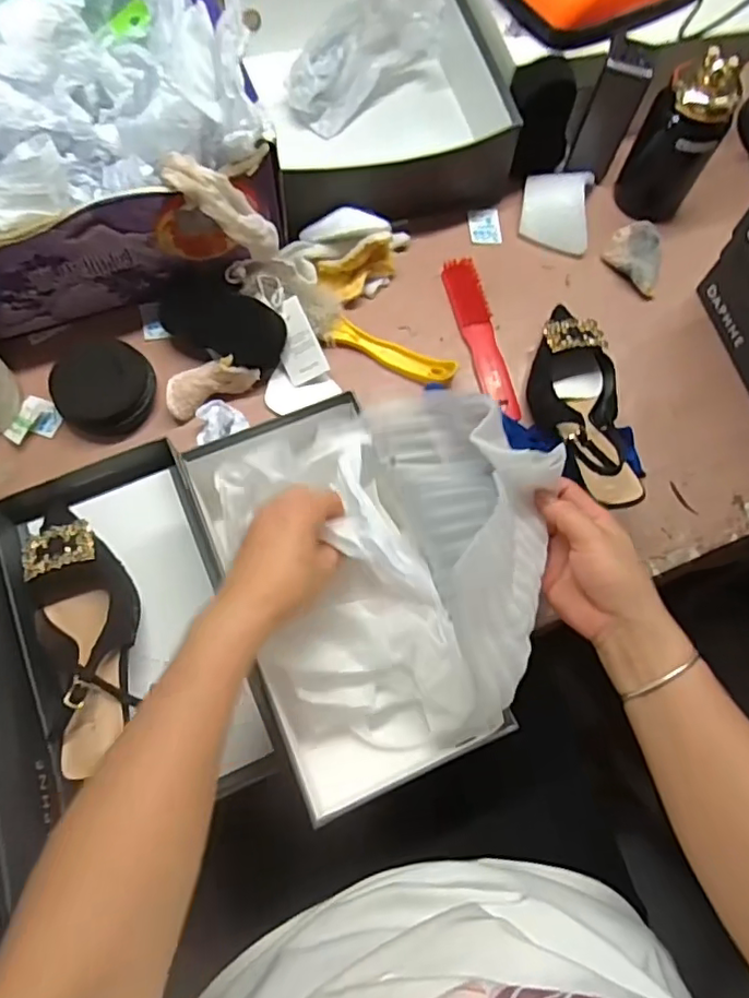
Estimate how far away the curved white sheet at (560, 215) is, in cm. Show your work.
Edges: (563, 172), (563, 255)
Actual size: about 9.0 cm
Apparent size = 255 - 172 = 83 px
Focal length: about 610 px
Distance = focal length * actual size / apparent size = 610 * 9.0 / 83 = 66.1 cm
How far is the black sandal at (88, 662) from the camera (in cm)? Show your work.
Edges: (56, 508), (103, 755)
Actual size: about 20.4 cm
Apparent size = sqrt((103 - 56)^2 + (755 - 508)^2) = 251 px
Distance = focal length * actual size / apparent size = 610 * 20.4 / 251 = 49.6 cm
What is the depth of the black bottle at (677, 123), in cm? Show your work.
Edges: (719, 47), (632, 219)
Actual size: about 19.6 cm
Apparent size = sqrt((719 - 632)^2 + (219 - 47)^2) = 193 px
Distance = focal length * actual size / apparent size = 610 * 19.6 / 193 = 61.9 cm
